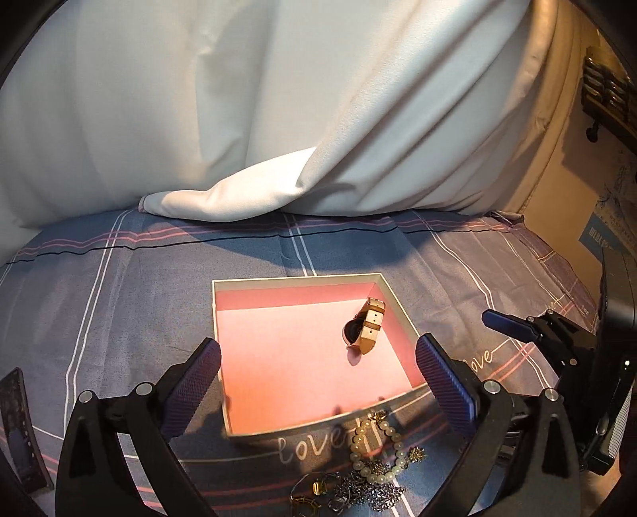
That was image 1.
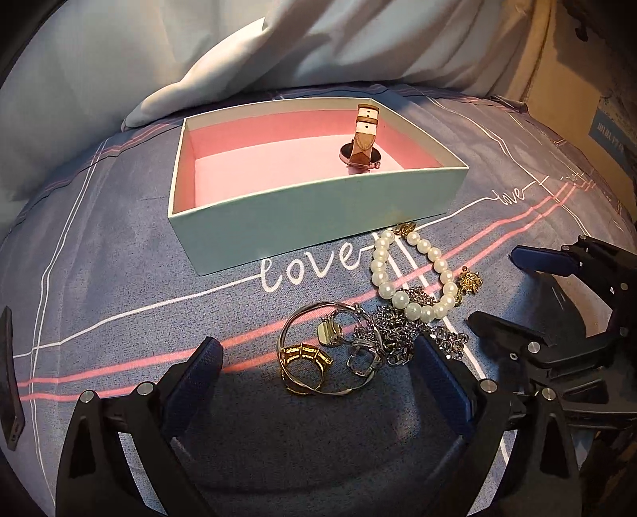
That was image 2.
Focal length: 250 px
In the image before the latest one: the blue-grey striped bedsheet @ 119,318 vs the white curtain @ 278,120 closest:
blue-grey striped bedsheet
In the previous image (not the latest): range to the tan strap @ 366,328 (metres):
0.234
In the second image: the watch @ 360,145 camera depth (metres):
0.177
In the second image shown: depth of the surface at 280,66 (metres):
0.268
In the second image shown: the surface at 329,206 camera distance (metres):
0.132
